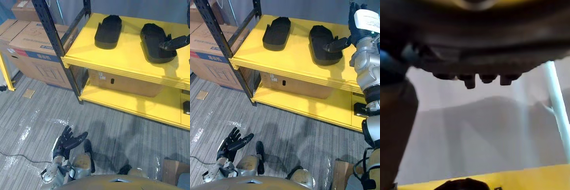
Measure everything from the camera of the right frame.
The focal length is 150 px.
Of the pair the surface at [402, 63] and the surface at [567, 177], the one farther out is the surface at [567, 177].
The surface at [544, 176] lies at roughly 7.5cm from the camera.
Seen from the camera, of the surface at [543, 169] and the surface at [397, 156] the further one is the surface at [543, 169].
